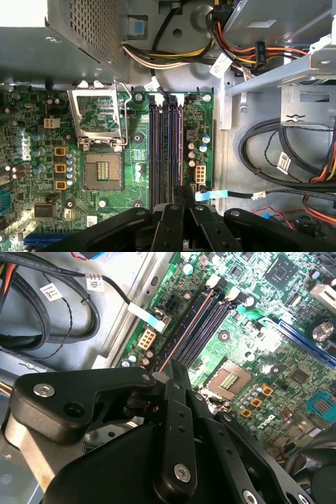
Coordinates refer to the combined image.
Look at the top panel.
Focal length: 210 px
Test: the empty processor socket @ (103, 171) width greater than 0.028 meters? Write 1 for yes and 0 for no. 1
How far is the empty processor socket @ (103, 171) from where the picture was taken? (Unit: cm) ~22.5 centimeters
